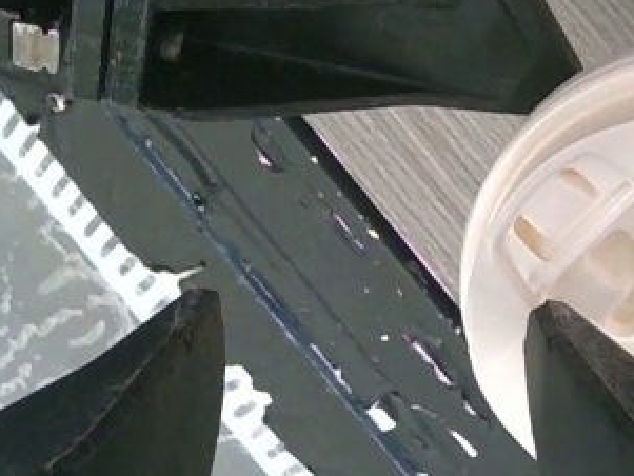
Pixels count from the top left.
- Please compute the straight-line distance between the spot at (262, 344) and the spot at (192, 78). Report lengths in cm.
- 23.0 centimetres.
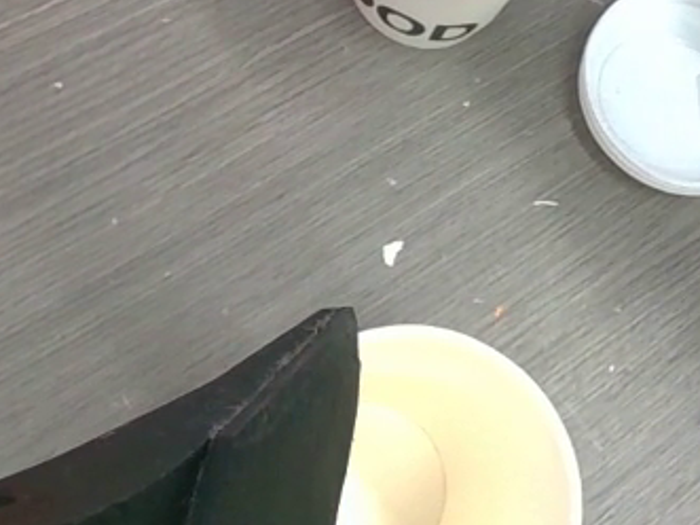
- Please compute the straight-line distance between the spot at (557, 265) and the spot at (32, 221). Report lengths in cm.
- 18.8 centimetres.
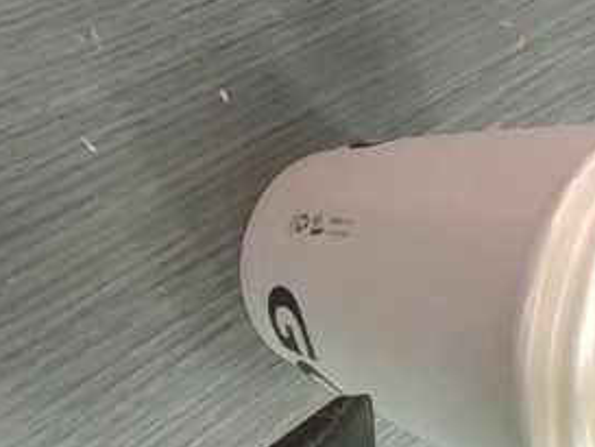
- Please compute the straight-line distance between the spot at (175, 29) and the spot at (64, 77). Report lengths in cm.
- 2.8 centimetres.
